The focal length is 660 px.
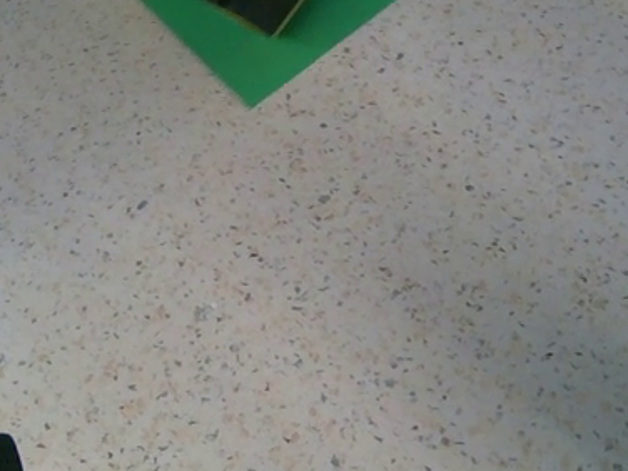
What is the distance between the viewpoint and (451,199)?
27.9 centimetres

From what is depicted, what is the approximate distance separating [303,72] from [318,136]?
0.04m

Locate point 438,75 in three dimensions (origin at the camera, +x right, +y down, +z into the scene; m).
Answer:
(0.059, -0.076, 0.307)

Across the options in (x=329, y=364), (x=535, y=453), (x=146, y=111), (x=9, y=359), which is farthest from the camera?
(x=146, y=111)

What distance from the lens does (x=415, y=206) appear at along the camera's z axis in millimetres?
280

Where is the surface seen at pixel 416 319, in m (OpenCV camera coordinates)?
(0.041, 0.033, 0.259)

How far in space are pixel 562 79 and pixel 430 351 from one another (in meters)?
0.14

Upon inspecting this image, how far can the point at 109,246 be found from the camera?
0.30 m

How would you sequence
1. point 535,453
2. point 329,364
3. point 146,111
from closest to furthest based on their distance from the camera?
1. point 535,453
2. point 329,364
3. point 146,111

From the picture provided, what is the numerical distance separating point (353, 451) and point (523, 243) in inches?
4.20

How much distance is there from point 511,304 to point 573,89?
10.7 centimetres

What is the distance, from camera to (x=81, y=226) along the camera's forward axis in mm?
306

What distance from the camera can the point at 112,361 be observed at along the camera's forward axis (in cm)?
27.4

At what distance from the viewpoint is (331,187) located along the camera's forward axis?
0.956 feet

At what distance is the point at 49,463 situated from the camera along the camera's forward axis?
26.0 centimetres

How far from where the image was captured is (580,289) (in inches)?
9.92

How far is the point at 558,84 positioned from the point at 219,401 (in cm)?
20.3

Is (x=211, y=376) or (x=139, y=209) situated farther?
(x=139, y=209)

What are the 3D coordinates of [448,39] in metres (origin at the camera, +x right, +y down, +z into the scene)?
(0.066, -0.096, 0.315)

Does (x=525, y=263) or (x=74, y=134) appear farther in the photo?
(x=74, y=134)

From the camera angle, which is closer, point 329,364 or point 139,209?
point 329,364

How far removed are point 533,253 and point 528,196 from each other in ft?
0.09

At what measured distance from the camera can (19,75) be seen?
35.6 cm
